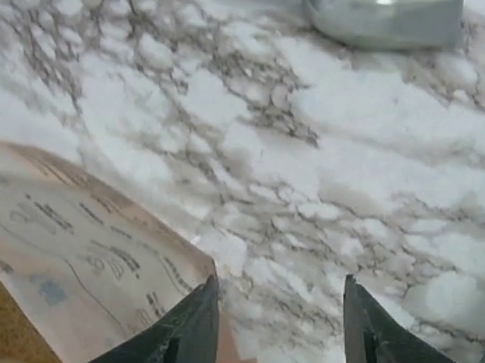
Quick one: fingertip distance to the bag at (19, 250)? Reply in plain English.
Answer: Straight-line range from the fingertips to the bag at (19, 250): 6.3 in.
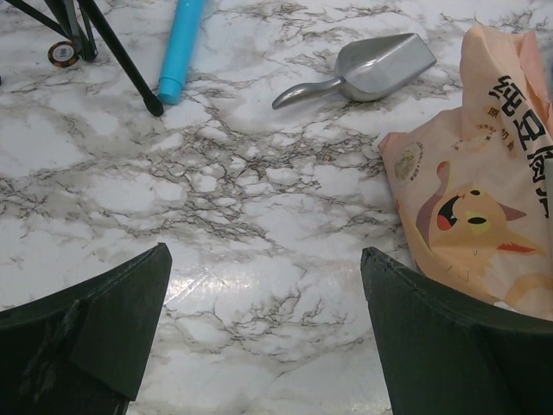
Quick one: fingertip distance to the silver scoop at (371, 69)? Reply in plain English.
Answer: Straight-line range from the fingertips to the silver scoop at (371, 69): 15.2 in.
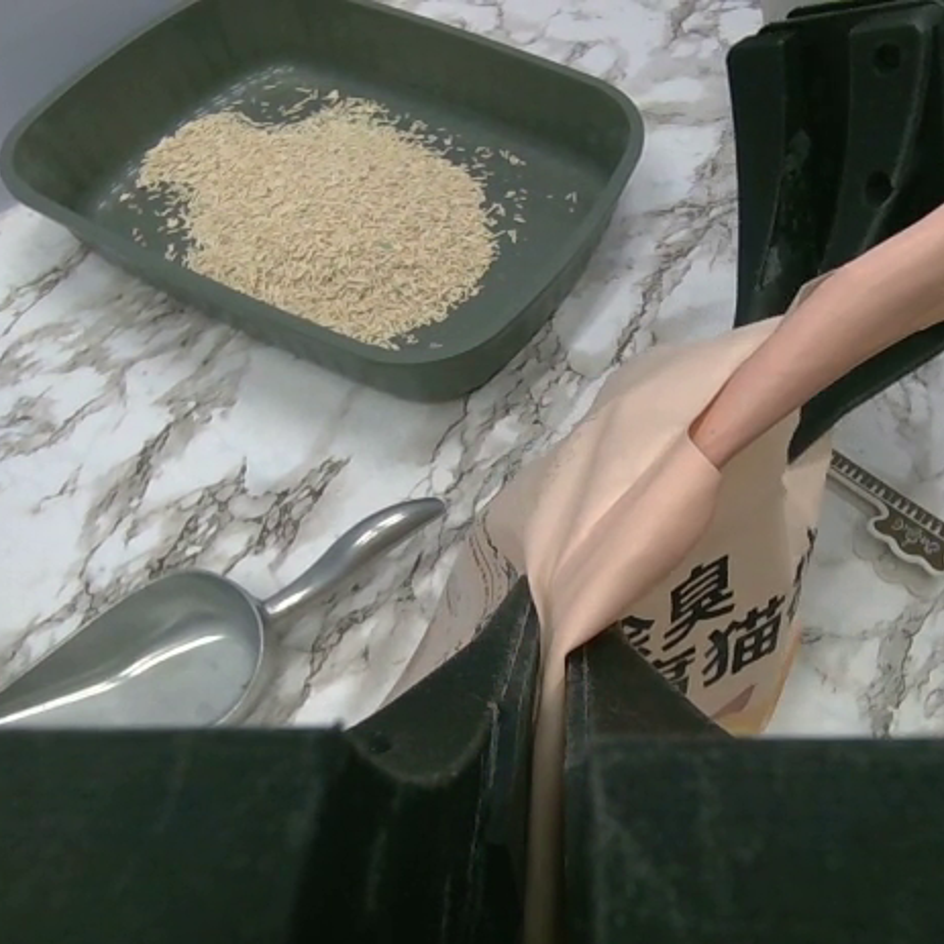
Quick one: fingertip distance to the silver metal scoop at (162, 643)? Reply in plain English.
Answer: Straight-line range from the fingertips to the silver metal scoop at (162, 643): 12.4 in.
